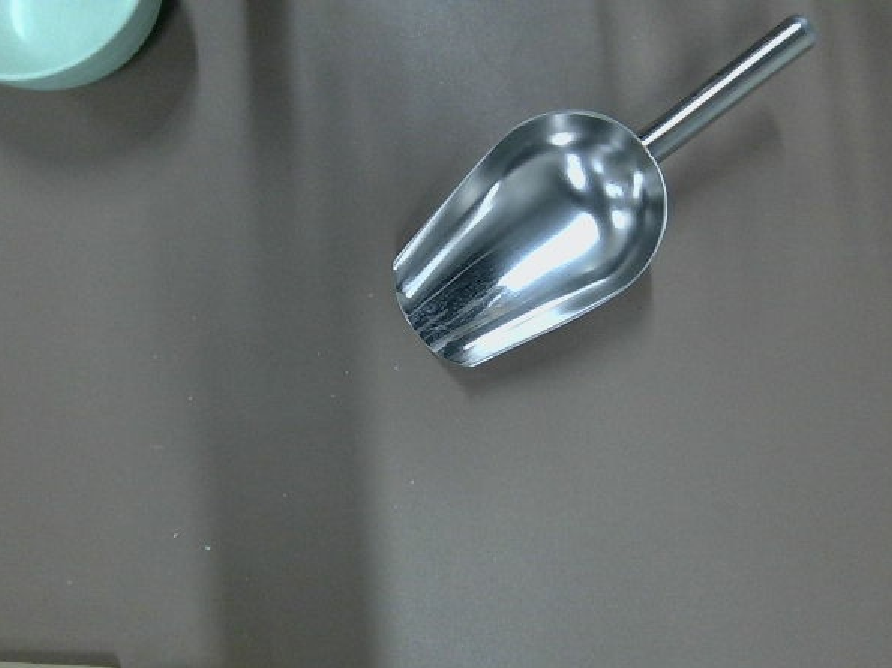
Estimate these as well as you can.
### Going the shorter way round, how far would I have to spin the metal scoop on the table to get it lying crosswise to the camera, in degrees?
43

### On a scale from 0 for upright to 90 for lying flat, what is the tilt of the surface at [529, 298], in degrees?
82

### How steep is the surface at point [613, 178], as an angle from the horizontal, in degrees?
31

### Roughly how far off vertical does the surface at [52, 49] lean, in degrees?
79

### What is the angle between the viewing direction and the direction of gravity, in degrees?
4

